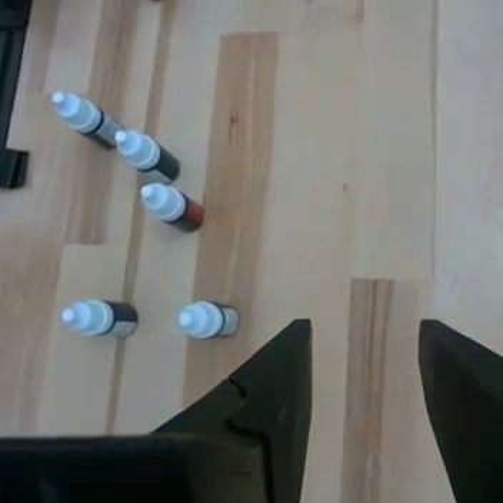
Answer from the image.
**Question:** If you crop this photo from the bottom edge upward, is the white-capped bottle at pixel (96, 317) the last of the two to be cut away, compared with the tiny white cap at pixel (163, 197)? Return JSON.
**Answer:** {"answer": "no"}

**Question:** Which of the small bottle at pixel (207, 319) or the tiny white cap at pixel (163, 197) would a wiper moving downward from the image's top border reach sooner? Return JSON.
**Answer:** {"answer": "the tiny white cap"}

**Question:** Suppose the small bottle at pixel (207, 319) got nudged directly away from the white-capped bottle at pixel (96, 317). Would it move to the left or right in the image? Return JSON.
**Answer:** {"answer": "right"}

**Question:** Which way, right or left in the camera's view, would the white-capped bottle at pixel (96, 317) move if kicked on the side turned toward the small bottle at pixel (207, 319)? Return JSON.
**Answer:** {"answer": "left"}

